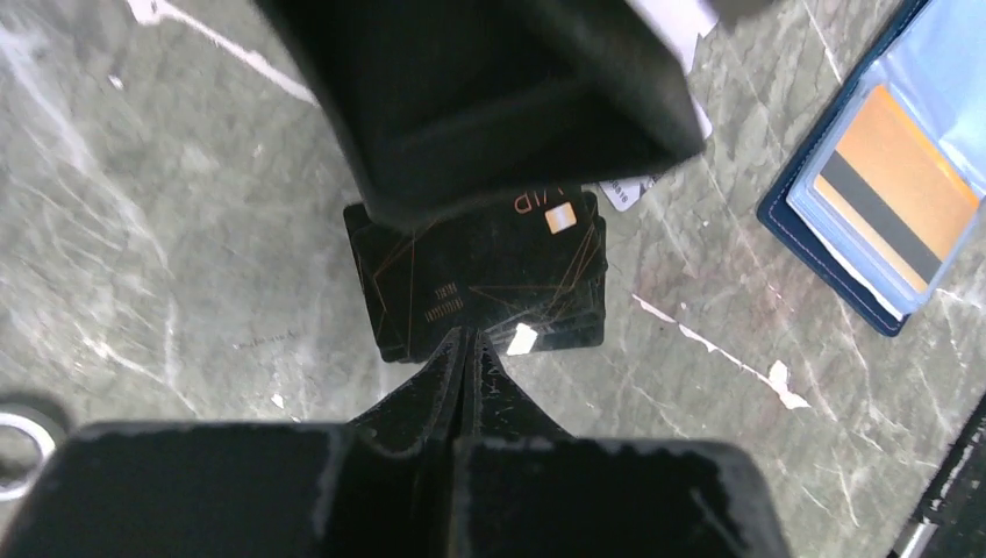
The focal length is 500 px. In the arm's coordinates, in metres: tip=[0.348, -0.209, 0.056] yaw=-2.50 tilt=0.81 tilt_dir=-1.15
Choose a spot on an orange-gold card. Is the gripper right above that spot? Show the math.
Orange-gold card: pixel (888, 180)
Where the gripper would land: (450, 317)
Offset right in the picture ≈ 0.195 m
Offset up in the picture ≈ 0.057 m
Picture right, in the arm's axes = (cos(yaw), sin(yaw)) = (cos(-2.50), sin(-2.50)) = (-0.801, -0.598)
Picture up, in the arm's axes = (-sin(yaw), cos(yaw)) = (0.598, -0.801)
Move = offset right × picture right + offset up × picture up = 0.195 × (-0.801, -0.598) + 0.057 × (0.598, -0.801) = (-0.122, -0.162) m
Target = tip + move = (0.348, -0.209) + (-0.122, -0.162) = (0.226, -0.371) m
Distance to move = √((-0.122)² + (-0.162)²) = 0.203 m
Lined up (within 0.02 m)? 0.203 ≥ 0.02, so no
